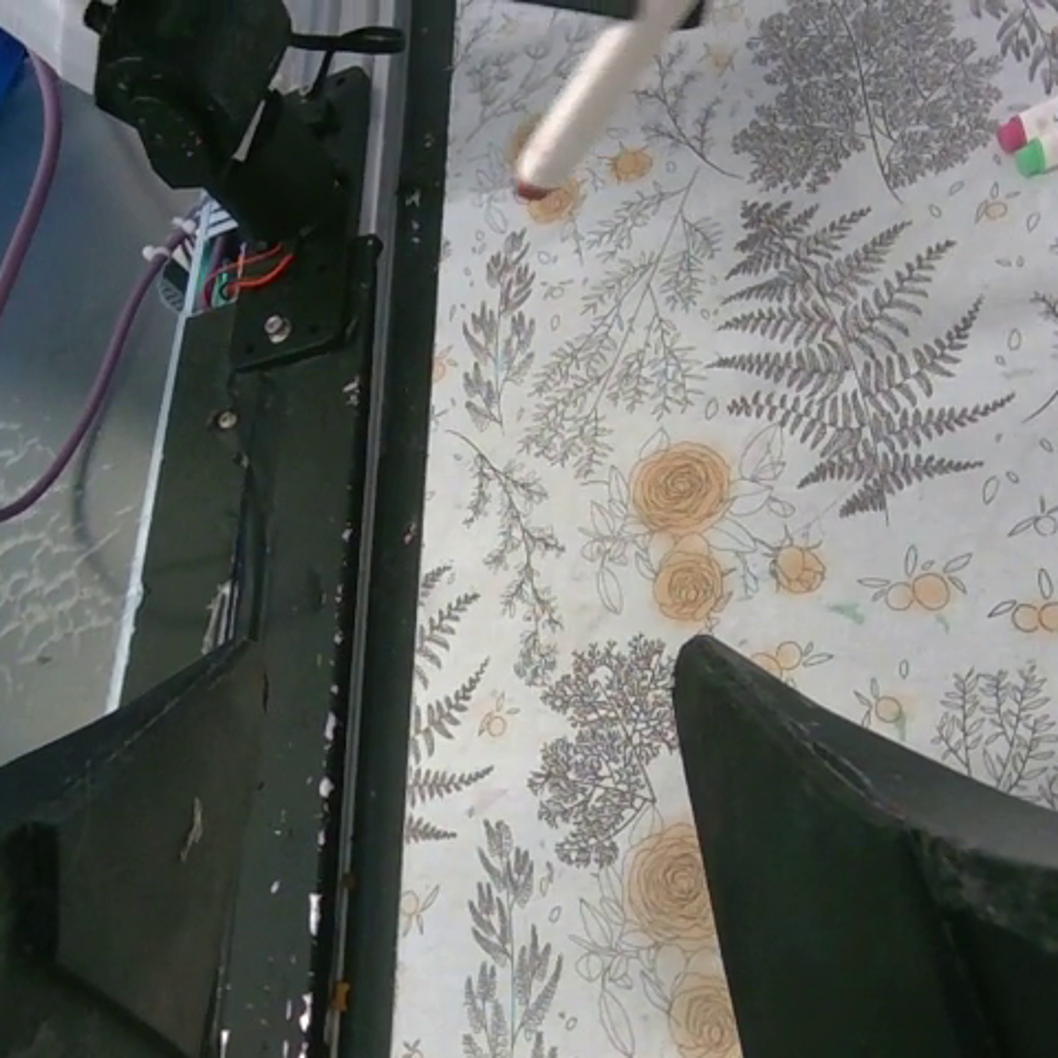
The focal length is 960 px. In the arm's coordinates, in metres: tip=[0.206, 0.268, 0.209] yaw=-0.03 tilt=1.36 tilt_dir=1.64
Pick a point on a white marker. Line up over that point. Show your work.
White marker: at (631, 42)
Spot straight below the gripper: (737, 843)
Gap right in the image ≈ 0.035 m, after correcting for the viewing angle (in raw pixels, the point is left of the landing spot)
Gap up in the image ≈ 0.128 m
Image right, in the arm's axes = (cos(yaw), sin(yaw)) = (cos(-0.03), sin(-0.03)) = (1.000, -0.030)
Image up, in the arm's axes = (-sin(yaw), cos(yaw)) = (0.030, 1.000)
Move = gap right × image right + gap up × image up = 0.035 × (1.000, -0.030) + 0.128 × (0.030, 1.000) = (0.039, 0.127) m
New position = tip + move = (0.206, 0.268) + (0.039, 0.127) = (0.245, 0.395) m
Length of the move = √(0.039² + 0.127²) = 0.133 m
Lined up to begin with (within 0.02 m)? 0.133 ≥ 0.02, so no
